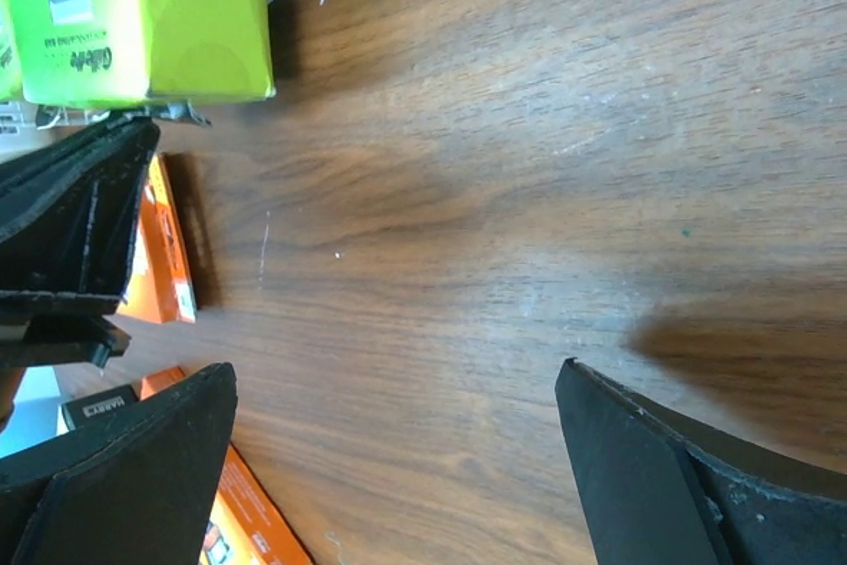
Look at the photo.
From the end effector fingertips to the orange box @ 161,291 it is 232 millimeters.
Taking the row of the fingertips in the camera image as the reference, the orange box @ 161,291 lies above it.
